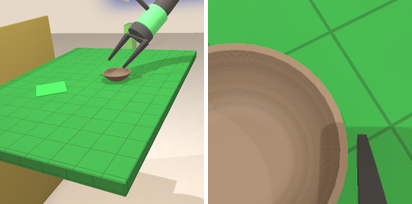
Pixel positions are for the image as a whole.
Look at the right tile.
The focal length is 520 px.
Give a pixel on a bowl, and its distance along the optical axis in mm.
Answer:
(230,159), 219 mm

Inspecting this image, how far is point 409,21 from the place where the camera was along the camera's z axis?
24.8 centimetres

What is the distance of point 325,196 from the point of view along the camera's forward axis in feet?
0.66

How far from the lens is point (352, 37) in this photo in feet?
0.80

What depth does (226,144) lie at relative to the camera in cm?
22.1
